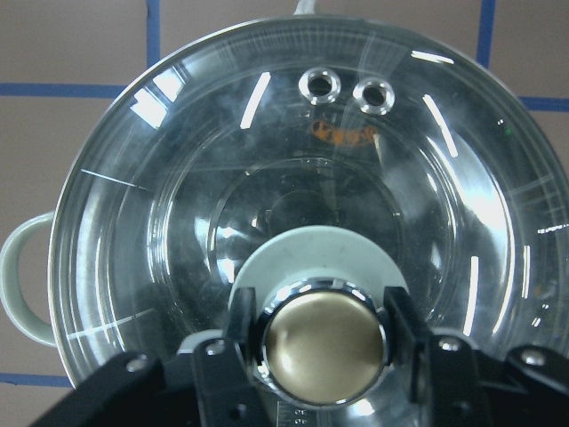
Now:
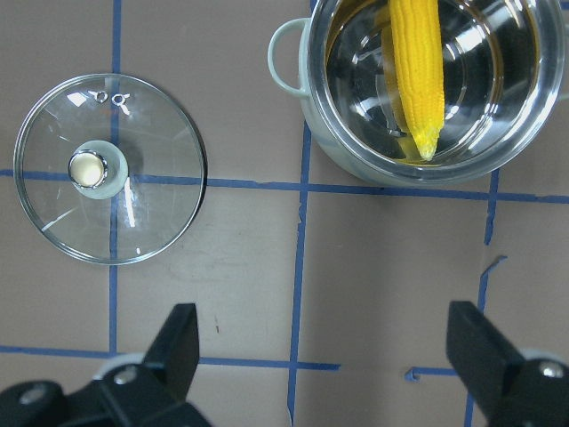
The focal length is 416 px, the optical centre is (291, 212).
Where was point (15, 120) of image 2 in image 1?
out of view
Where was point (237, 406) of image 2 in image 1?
out of view
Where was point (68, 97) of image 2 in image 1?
out of view
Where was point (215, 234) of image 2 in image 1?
out of view
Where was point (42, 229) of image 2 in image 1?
out of view
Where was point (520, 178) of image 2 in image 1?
hidden
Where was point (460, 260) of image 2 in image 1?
out of view
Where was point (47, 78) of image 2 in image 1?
out of view
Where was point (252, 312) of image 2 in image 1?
out of view
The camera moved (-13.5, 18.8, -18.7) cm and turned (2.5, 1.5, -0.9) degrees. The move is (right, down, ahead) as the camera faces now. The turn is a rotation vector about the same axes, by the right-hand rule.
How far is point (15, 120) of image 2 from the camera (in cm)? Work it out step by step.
Same point in image 1: out of view, so can't triangulate
Depth by eye ≈ 51.7 cm
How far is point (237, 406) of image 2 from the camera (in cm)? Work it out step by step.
Same point in image 1: out of view, so can't triangulate
Depth by eye ≈ 54.8 cm
